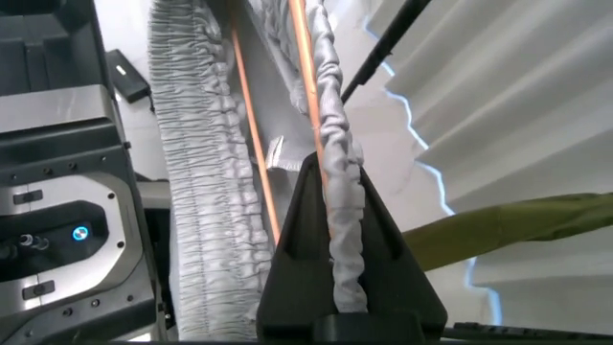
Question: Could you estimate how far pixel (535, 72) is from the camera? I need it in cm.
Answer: 104.2

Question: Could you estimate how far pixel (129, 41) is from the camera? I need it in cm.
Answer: 126.1

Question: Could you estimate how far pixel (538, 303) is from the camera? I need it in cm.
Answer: 115.9

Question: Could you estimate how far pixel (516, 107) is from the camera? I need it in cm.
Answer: 110.3

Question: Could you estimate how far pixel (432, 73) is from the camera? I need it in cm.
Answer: 144.9

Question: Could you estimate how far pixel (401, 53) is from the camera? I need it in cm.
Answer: 157.9

